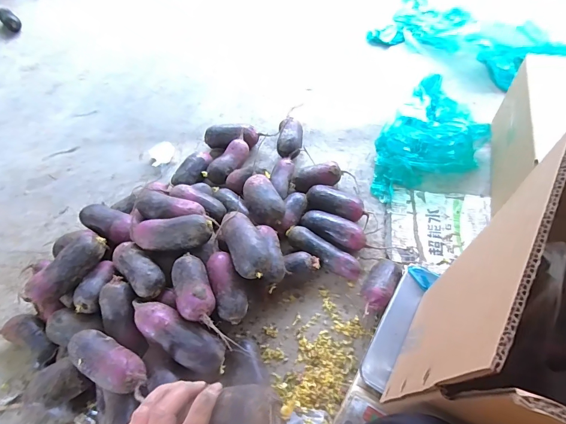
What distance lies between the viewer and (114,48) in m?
1.22

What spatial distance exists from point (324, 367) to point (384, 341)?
135mm

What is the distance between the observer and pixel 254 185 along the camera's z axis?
2.427 feet

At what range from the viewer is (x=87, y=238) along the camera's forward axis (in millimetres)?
636

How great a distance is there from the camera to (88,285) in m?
0.62

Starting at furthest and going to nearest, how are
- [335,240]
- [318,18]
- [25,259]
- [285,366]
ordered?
[318,18], [25,259], [335,240], [285,366]

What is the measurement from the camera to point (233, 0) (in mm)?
1319

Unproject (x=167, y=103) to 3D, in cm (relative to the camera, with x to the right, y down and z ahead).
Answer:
(-34.7, -32.7, 106.2)

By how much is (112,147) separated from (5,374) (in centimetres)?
59.4

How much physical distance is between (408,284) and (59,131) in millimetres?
1048

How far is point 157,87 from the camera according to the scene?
1.11m

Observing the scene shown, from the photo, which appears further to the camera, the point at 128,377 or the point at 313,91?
the point at 313,91

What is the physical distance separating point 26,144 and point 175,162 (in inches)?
19.05

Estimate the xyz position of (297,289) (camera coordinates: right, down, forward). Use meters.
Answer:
(0.031, 0.162, 0.735)

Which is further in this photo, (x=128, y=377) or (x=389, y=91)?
(x=389, y=91)

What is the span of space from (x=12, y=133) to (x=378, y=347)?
1.17 meters

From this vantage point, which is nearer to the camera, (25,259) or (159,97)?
(25,259)

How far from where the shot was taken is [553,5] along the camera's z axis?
1.24 meters

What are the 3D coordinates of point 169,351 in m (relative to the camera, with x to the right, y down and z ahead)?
(-0.181, 0.225, 0.561)

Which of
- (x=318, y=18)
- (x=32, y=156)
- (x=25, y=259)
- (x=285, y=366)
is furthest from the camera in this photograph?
(x=318, y=18)

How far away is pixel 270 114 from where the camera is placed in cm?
100.5

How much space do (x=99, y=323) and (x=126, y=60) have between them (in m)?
0.93

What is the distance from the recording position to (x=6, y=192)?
3.145 ft
